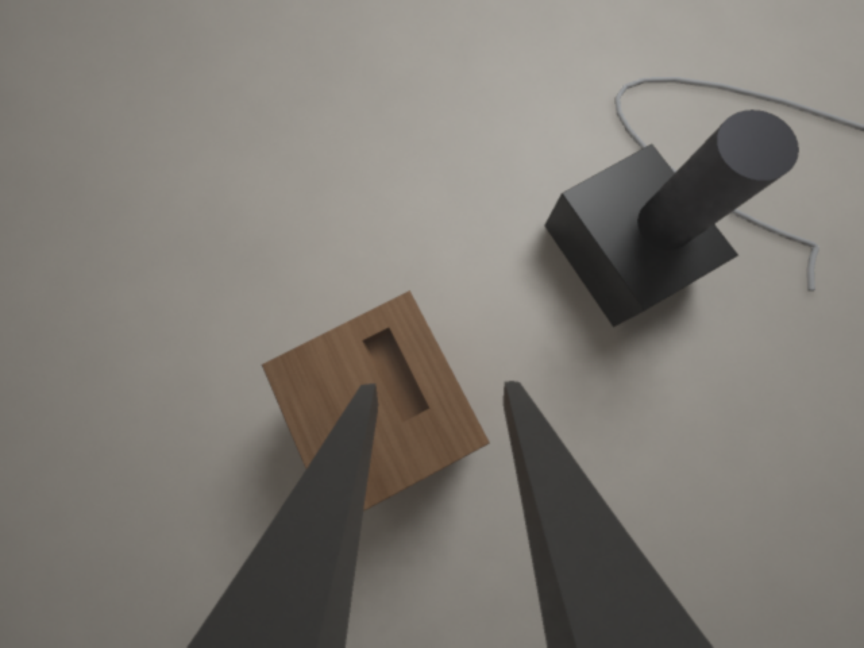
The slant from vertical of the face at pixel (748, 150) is 90°.
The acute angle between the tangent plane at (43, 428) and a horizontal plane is 0°.
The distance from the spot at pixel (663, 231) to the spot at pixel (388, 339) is 14 centimetres.
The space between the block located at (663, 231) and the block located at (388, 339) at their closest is 10 centimetres.
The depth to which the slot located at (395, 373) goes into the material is 1 centimetre.
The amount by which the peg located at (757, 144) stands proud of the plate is 7 centimetres.
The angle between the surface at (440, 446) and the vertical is 90°.
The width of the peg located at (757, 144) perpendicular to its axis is 3 centimetres.
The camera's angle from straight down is 12°.
